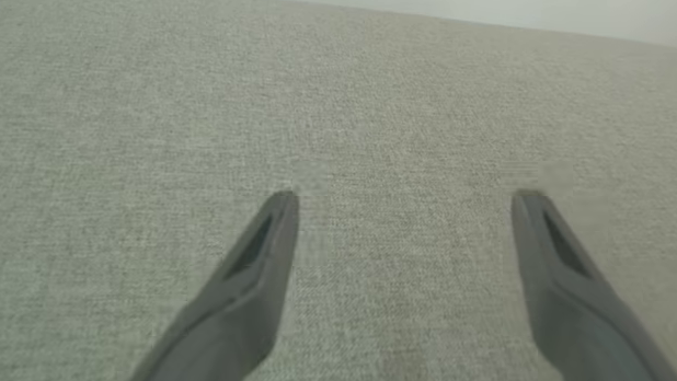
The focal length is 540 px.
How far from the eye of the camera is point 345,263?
6.44 inches

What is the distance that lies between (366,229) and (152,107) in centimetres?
9.7

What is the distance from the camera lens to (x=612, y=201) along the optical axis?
20.8cm

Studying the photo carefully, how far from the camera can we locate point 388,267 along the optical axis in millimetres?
165

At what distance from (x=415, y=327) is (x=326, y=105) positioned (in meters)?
0.114

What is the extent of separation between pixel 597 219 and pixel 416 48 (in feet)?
0.496

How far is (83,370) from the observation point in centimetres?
13.0

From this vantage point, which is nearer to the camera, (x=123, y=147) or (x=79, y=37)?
(x=123, y=147)

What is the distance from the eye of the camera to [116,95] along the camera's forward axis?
8.35 inches

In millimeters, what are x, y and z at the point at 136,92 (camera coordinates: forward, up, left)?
(215, 39, 78)

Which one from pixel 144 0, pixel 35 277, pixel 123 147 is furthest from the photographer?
pixel 144 0

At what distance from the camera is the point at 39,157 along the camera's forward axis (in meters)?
0.180

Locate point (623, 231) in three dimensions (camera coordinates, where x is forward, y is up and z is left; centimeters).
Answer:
(19.5, -1.6, -11.2)

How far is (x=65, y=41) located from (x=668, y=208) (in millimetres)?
272

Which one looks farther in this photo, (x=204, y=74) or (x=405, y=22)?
(x=405, y=22)

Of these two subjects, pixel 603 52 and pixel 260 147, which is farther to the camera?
pixel 603 52

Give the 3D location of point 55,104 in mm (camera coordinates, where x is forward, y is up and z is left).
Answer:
(203, 31, 102)

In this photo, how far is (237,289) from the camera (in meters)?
0.082

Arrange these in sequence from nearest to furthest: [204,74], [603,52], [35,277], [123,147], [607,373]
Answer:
1. [607,373]
2. [35,277]
3. [123,147]
4. [204,74]
5. [603,52]

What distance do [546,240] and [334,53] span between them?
0.208 meters

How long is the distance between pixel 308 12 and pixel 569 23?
363mm

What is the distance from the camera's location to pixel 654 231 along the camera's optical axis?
0.198 meters

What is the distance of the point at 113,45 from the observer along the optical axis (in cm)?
24.5
